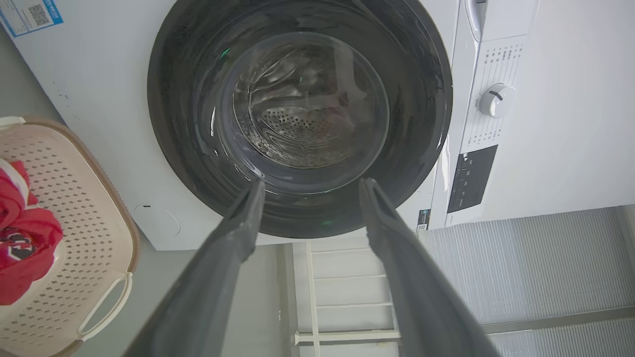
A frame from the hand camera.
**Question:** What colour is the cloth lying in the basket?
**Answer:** Mostly red

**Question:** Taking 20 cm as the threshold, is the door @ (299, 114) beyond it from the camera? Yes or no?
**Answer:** yes

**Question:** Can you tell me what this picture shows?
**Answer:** Two gripper fingers reach toward the round door of a front-loading washing machine, seen at a tilted angle, with a laundry basket holding some fabric beside it.

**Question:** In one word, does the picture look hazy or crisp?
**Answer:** Hazy

